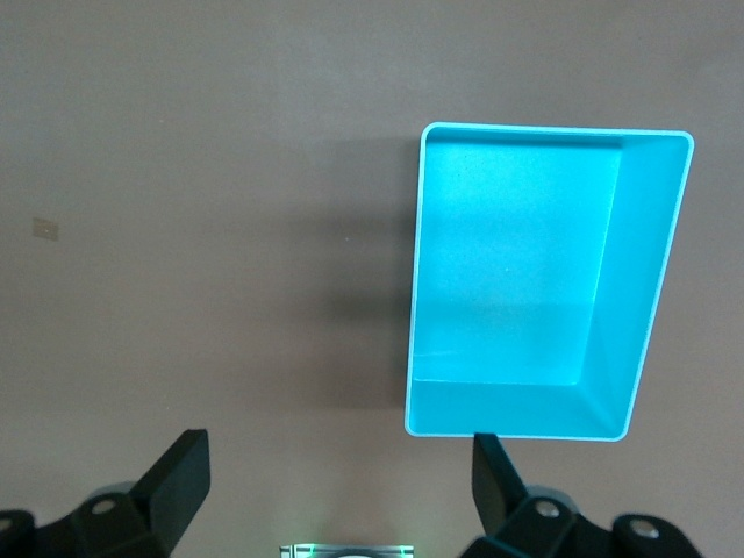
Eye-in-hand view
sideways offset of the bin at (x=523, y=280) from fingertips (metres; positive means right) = 0.191
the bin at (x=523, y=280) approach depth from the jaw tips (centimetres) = 37.2
